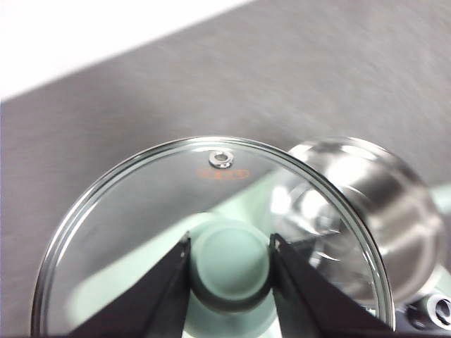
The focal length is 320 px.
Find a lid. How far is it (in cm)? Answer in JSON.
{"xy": [141, 212], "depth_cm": 16.4}
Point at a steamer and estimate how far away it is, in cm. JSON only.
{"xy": [373, 191], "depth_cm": 31.9}
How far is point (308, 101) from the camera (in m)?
0.513
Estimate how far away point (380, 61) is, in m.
0.565
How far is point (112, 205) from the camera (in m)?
0.160
